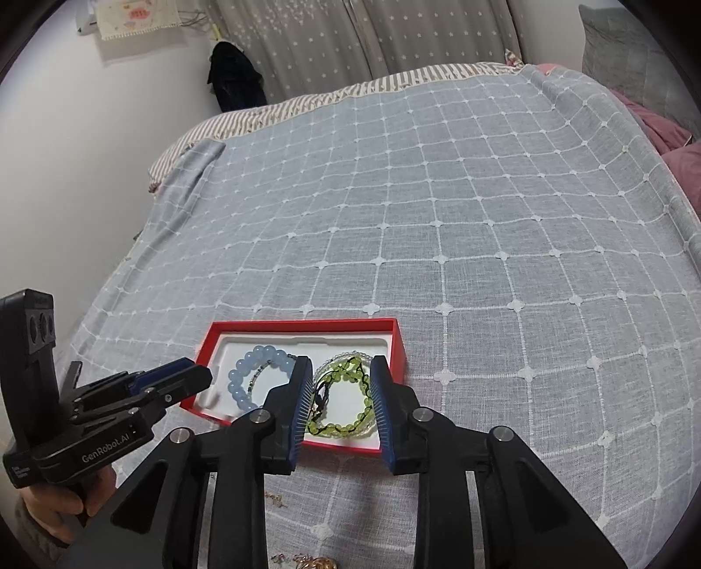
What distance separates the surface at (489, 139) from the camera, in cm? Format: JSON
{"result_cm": 42.2}

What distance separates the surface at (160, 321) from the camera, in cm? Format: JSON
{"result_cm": 38.9}

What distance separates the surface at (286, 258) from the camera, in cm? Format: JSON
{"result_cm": 37.9}

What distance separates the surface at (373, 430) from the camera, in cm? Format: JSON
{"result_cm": 15.6}

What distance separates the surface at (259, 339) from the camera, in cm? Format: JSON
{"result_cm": 23.4}

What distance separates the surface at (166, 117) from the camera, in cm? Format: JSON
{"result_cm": 144.7}

